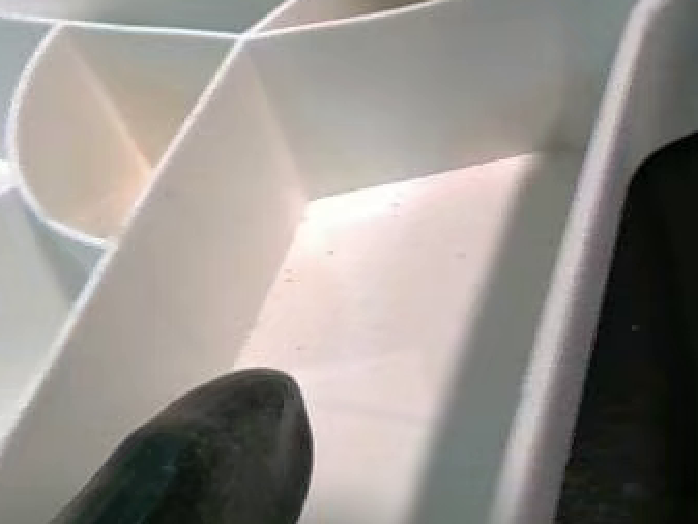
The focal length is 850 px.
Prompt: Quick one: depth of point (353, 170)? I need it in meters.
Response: 0.157

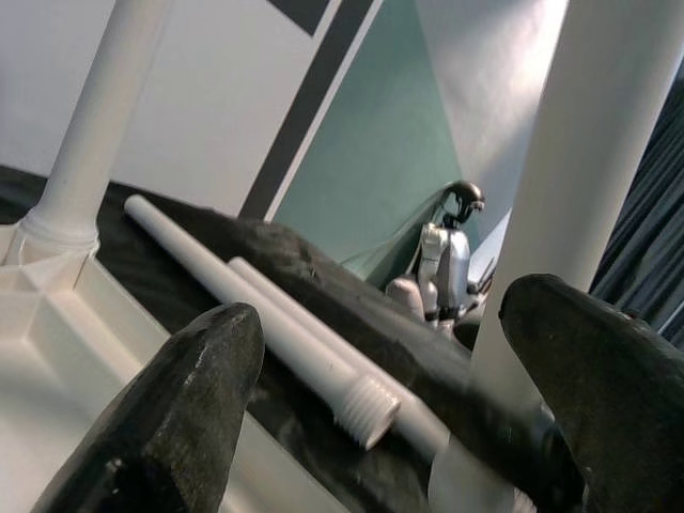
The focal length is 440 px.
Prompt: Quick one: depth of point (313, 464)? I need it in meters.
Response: 0.281

